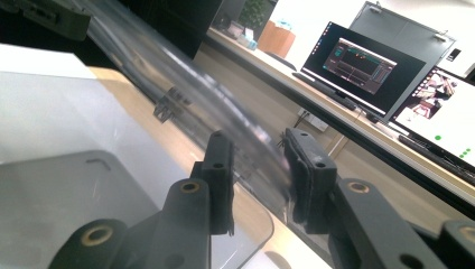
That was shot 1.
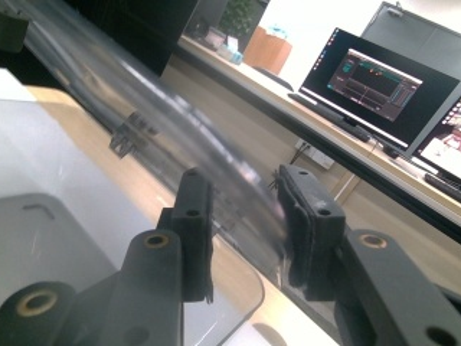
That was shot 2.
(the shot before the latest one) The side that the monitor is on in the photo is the right.
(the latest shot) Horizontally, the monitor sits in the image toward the right.
